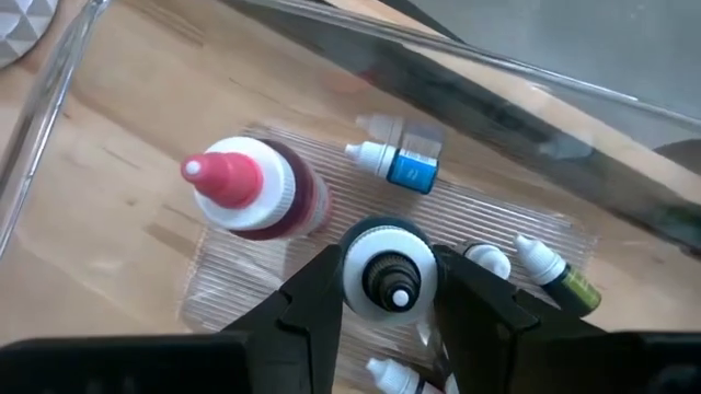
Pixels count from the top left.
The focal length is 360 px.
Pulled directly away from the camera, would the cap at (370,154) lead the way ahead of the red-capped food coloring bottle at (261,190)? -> Yes
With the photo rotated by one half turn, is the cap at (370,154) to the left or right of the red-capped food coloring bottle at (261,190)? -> Left
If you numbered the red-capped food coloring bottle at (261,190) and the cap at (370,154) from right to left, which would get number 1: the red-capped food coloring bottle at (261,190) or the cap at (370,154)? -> The cap
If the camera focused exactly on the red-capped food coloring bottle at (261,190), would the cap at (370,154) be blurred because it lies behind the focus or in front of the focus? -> Behind the focus
